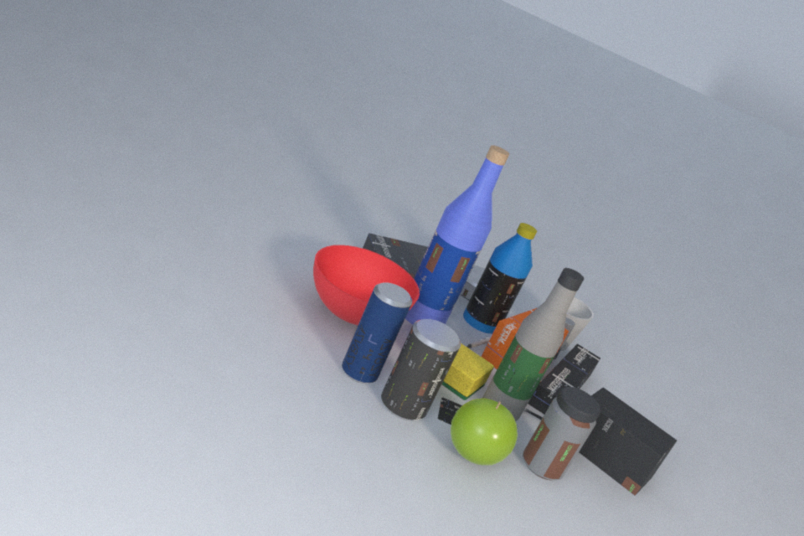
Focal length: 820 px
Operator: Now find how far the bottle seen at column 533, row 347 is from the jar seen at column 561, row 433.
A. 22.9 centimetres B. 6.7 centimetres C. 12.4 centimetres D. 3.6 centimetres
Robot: C
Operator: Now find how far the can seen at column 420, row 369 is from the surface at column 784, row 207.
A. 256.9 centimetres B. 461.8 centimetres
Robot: A
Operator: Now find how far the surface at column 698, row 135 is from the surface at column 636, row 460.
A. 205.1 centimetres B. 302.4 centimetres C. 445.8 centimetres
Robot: B
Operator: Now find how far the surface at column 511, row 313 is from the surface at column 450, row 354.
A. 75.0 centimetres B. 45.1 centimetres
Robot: B
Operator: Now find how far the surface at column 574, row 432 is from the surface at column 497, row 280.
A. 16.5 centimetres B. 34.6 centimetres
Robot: B
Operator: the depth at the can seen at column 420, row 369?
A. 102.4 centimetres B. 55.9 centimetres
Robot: A
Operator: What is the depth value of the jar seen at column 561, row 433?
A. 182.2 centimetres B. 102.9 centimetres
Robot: B
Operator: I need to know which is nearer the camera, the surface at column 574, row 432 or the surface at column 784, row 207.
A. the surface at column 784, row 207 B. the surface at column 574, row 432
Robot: B
